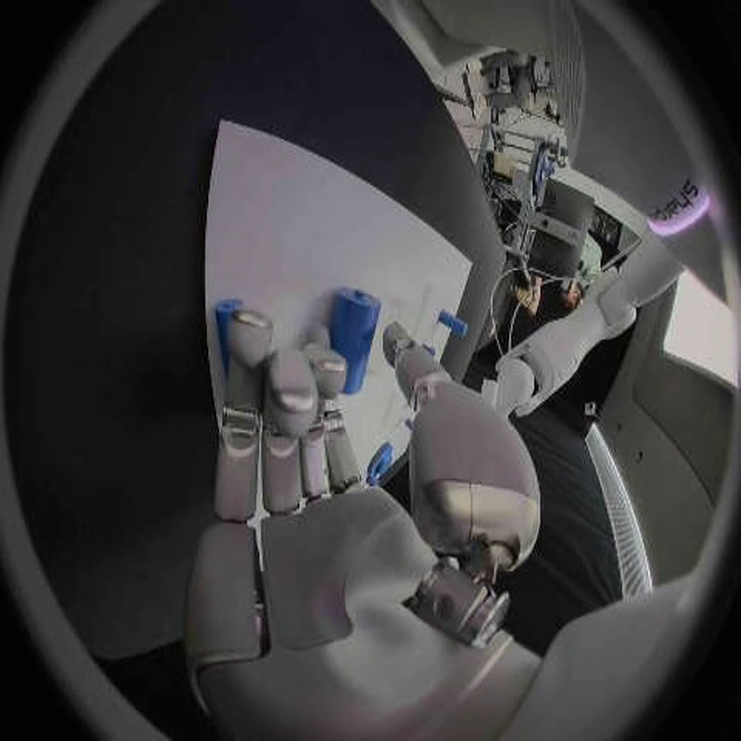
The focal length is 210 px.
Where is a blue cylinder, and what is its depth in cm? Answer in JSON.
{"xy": [354, 323], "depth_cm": 13.7}
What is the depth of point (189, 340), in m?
0.09
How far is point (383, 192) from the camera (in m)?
0.14
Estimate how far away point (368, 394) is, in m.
0.24
